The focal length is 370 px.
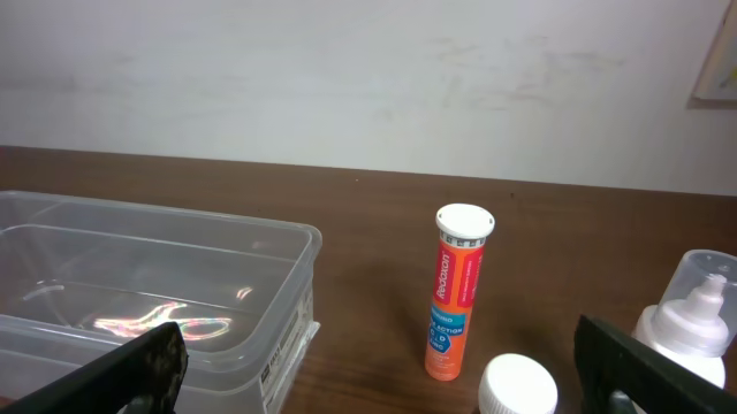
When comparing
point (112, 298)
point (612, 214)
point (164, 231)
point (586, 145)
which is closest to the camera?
point (164, 231)

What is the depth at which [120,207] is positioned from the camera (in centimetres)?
31.4

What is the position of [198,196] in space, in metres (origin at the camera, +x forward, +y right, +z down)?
(0.544, -0.243, -0.014)

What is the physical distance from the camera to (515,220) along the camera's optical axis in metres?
0.487

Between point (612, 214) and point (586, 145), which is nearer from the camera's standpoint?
point (612, 214)

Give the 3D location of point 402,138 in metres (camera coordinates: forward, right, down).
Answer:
(0.589, 0.059, -0.106)

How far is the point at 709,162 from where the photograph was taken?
527 mm

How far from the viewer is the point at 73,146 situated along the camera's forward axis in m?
0.707

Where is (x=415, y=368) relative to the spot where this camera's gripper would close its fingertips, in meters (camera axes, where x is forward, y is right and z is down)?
(0.193, 0.039, 0.091)

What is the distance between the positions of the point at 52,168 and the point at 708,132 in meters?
1.016

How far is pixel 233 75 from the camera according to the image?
23.12 inches

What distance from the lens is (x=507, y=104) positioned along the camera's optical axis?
53.7 cm

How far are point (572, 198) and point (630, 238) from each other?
0.345ft

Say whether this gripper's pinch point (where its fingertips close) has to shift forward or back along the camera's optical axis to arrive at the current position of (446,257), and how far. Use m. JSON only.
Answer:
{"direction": "forward", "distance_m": 0.130}

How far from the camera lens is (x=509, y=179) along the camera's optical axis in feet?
1.938

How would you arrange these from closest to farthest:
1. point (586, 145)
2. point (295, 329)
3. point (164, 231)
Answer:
point (295, 329)
point (164, 231)
point (586, 145)

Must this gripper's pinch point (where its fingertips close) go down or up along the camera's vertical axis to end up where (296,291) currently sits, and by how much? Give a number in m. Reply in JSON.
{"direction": "down", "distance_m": 0.020}

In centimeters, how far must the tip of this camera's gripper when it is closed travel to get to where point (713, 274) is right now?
18.3

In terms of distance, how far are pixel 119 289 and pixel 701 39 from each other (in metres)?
0.727

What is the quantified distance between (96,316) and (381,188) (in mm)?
379

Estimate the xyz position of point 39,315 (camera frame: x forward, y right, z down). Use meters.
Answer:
(0.335, -0.294, 0.100)

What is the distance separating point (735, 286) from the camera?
17.2 centimetres

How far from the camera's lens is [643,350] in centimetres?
7.0

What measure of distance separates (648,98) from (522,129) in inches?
6.45

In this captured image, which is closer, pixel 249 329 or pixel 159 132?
pixel 249 329

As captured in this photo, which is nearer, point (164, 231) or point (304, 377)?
point (304, 377)

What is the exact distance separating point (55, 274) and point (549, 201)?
1.958 ft
